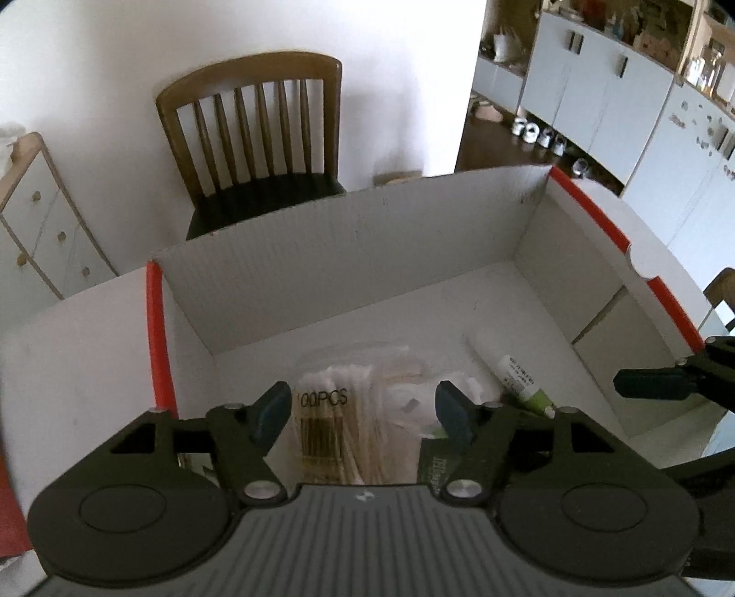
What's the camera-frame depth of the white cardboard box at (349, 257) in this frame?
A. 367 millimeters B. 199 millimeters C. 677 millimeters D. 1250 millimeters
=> B
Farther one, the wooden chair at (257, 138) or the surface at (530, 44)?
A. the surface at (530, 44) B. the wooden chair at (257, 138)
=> A
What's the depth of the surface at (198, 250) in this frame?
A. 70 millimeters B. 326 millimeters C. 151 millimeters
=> C
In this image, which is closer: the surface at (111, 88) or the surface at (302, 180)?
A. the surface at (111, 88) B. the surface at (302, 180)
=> A
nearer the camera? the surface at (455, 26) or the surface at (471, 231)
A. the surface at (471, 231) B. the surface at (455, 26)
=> A
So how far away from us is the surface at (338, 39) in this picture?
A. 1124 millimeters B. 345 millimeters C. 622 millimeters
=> C
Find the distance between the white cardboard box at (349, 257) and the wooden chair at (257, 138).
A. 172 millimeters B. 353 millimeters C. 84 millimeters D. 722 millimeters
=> D
